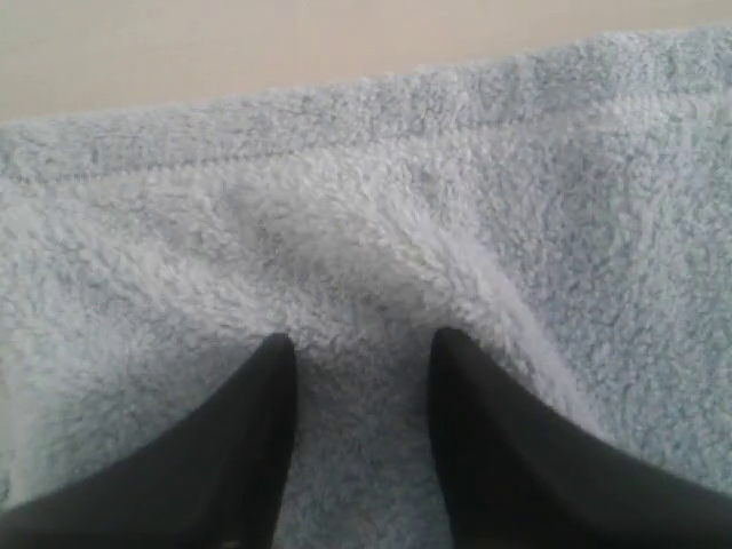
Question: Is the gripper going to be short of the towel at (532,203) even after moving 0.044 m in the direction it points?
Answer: nope

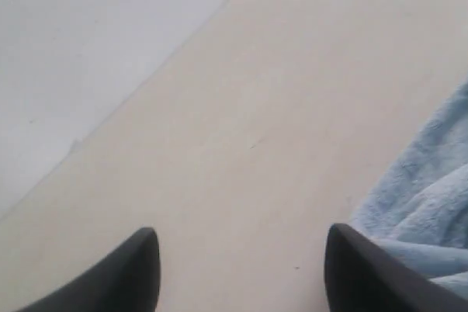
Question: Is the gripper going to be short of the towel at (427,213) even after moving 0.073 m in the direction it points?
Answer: yep

